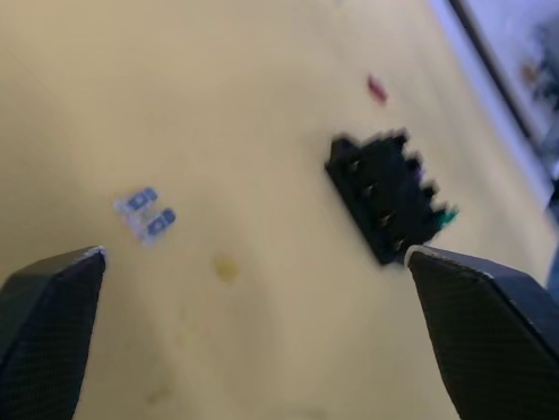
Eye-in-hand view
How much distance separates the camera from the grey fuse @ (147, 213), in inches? I'd say 6 inches.
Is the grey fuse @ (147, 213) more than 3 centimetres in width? No.
